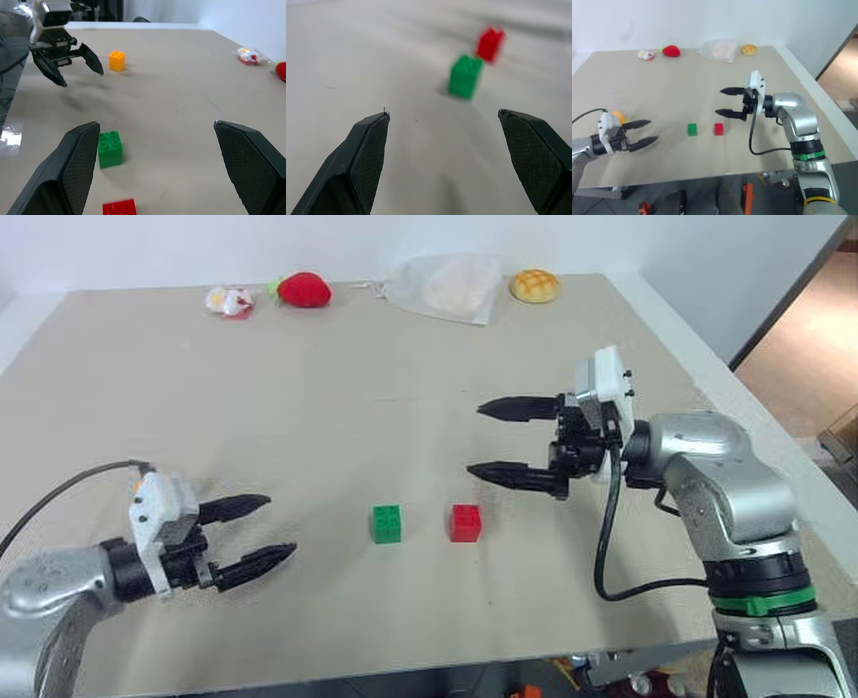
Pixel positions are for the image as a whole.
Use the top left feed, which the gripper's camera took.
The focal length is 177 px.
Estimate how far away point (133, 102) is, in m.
0.348
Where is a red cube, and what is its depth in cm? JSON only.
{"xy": [119, 207], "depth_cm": 16.2}
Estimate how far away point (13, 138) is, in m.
0.256
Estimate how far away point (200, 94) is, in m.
0.400
